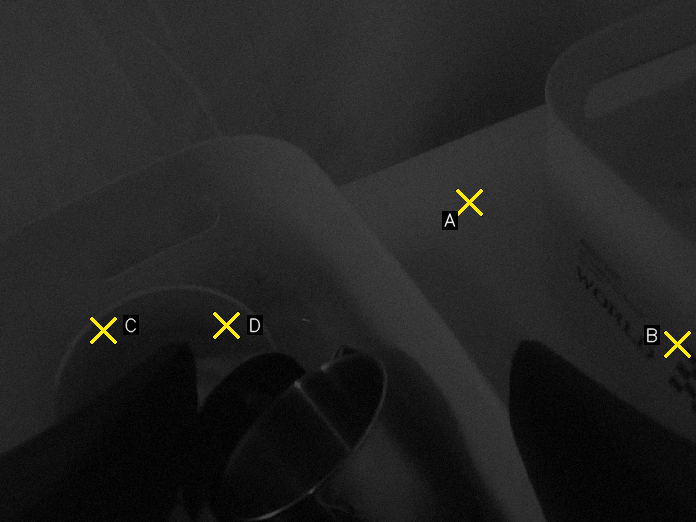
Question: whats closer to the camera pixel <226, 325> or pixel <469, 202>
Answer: pixel <226, 325>

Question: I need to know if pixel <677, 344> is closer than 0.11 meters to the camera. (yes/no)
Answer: no

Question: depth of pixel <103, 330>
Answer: 0.248 meters

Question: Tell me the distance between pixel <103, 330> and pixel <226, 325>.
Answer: 0.062 meters

